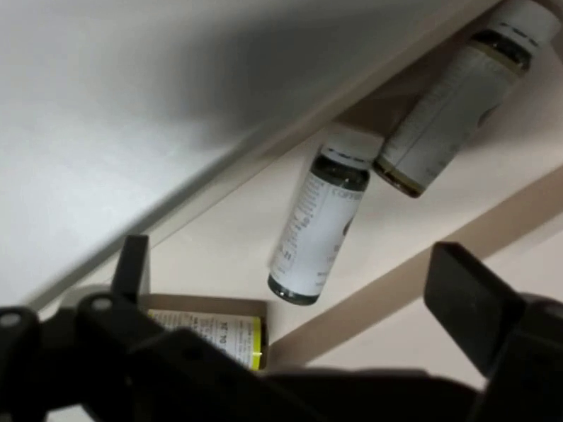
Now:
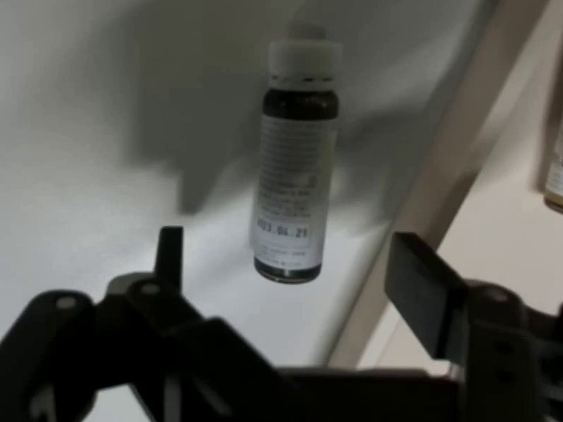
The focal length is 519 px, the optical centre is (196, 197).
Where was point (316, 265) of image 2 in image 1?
moved
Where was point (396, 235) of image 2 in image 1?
on the gripper
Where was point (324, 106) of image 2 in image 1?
moved
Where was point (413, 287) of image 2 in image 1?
on the gripper
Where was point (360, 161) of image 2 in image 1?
[230, 99]
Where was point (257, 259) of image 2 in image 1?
moved
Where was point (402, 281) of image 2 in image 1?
on the gripper
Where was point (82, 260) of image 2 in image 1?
out of view
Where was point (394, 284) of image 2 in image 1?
on the gripper
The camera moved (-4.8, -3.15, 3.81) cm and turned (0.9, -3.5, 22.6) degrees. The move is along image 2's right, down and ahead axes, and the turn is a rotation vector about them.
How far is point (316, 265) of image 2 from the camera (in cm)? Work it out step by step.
In image 1: it moved, so can't triangulate
Depth: about 18.4 cm
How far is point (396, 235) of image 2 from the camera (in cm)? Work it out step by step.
In image 1: it moves with the camera, so can't triangulate
Depth: about 16.0 cm
